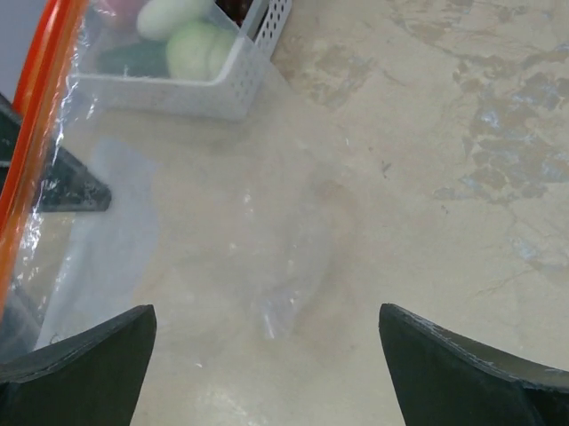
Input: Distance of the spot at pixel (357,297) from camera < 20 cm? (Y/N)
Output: N
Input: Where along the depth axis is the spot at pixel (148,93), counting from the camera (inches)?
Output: 18.7 in
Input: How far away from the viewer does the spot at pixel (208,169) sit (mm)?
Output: 471 mm
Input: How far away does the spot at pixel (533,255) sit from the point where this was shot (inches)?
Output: 12.9 in
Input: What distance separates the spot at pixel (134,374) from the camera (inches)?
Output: 4.7 in
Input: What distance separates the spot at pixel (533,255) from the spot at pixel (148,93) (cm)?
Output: 44.5 cm
